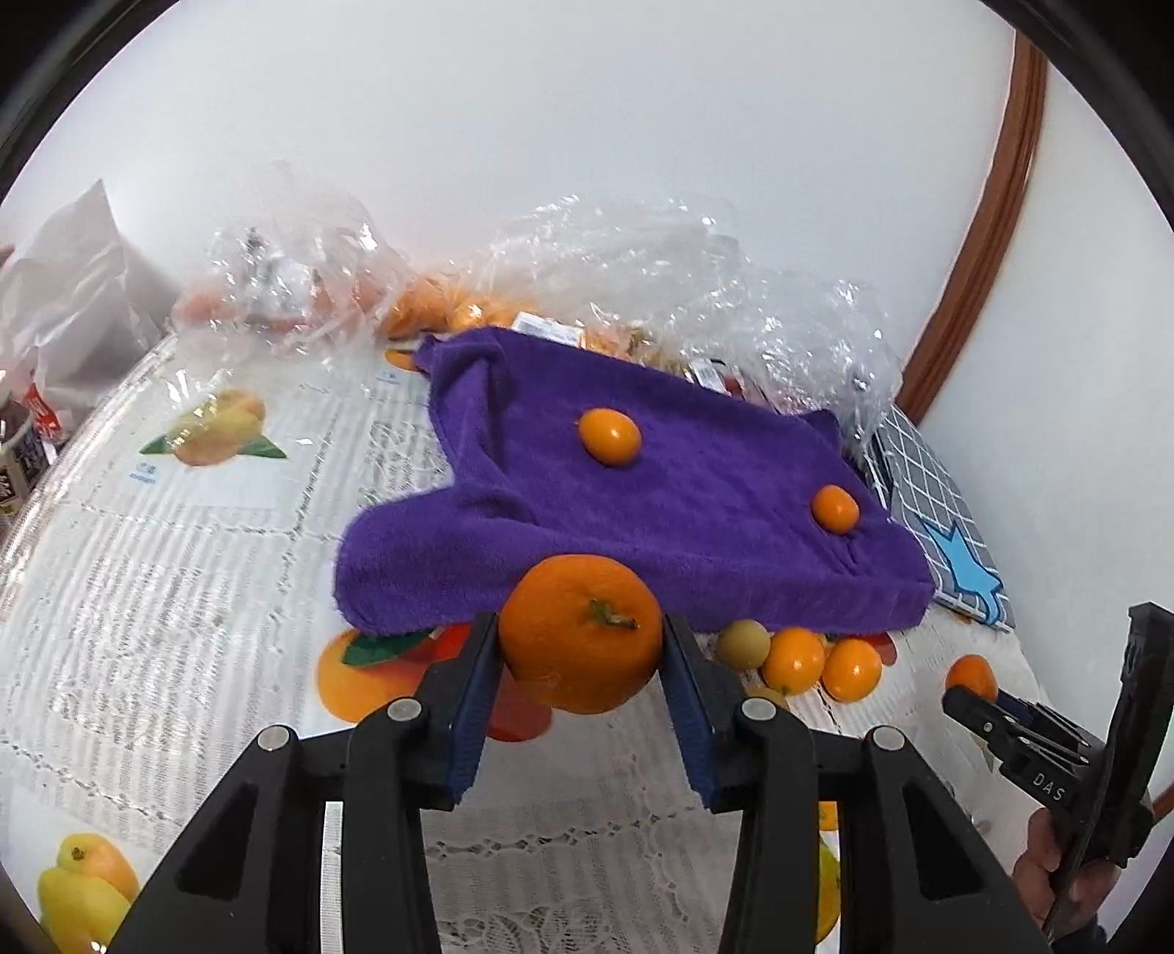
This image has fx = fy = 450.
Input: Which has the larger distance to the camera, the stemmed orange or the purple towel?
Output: purple towel
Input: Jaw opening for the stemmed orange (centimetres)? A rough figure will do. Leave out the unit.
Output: 4
